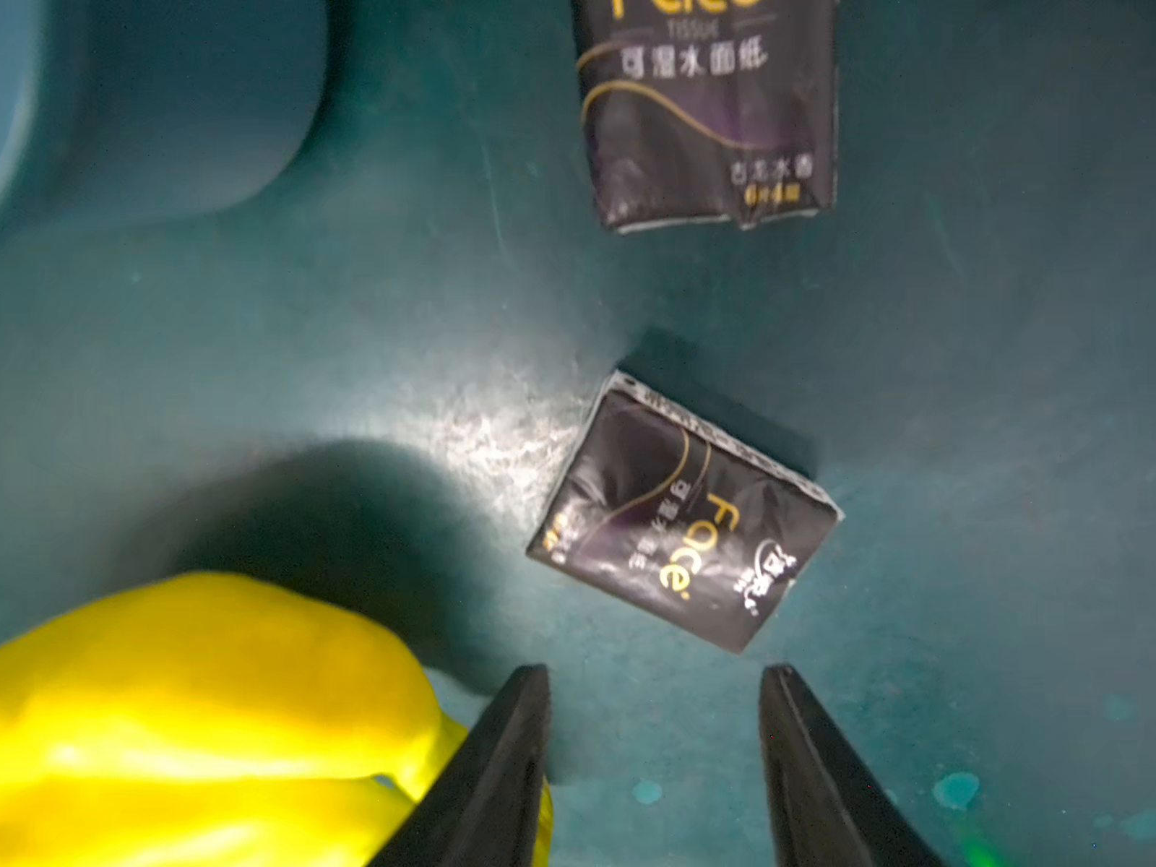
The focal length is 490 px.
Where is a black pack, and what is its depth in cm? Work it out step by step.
Position in the image: (708, 79)
Edges: (581, 115), (836, 112)
Apparent size = √((836 - 581)² + (115 - 112)²) = 255 px
Actual size ≈ 4.6 cm
Distance = focal length × actual size / apparent size = 490 × 4.6 / 255 = 8.8 cm
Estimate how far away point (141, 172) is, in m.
0.072
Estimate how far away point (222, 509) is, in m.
0.142
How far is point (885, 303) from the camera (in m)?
0.119
